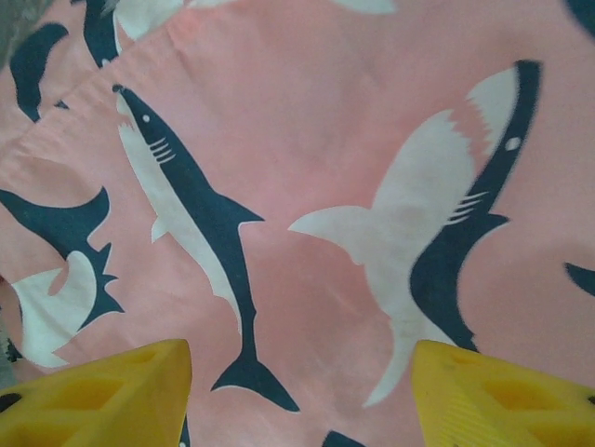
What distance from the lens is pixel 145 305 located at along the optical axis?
0.660 feet

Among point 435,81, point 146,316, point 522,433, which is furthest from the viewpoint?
point 146,316

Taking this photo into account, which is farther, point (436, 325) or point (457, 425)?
point (436, 325)

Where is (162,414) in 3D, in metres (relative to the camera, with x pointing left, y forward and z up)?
(0.029, 0.076, -0.041)

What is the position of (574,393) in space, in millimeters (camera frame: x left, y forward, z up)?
(-49, 64, -31)

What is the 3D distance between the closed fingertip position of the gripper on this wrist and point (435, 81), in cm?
11.0

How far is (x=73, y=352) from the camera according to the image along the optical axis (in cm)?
21.8

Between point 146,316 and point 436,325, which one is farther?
point 146,316

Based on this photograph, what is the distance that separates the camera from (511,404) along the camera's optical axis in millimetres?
72

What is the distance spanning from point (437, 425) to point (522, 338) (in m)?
0.091

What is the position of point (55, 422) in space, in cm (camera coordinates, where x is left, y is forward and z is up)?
(3.9, 5.7, -3.2)

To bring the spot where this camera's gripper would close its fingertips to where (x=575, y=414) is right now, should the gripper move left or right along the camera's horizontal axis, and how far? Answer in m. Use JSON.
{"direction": "right", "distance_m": 0.044}

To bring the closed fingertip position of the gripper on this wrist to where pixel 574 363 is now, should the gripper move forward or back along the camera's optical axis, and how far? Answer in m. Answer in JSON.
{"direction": "forward", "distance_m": 0.048}

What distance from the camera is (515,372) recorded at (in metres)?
0.072

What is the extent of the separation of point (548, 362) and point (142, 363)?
0.151 metres

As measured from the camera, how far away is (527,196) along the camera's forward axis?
0.446 ft

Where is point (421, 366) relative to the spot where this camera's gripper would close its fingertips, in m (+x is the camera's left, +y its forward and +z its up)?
(-0.029, -0.006, 0.000)

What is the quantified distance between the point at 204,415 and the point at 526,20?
22.9cm

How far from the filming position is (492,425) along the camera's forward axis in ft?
0.186

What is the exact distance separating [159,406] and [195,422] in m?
0.145

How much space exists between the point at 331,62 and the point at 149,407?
5.18 inches

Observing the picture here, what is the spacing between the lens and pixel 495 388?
0.229 feet

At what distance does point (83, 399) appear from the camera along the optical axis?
7.1cm

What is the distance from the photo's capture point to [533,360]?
0.146 m

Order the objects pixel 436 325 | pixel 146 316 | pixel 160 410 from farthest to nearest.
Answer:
1. pixel 146 316
2. pixel 436 325
3. pixel 160 410

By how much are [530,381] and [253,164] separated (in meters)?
0.130

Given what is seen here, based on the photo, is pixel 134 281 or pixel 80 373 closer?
pixel 80 373
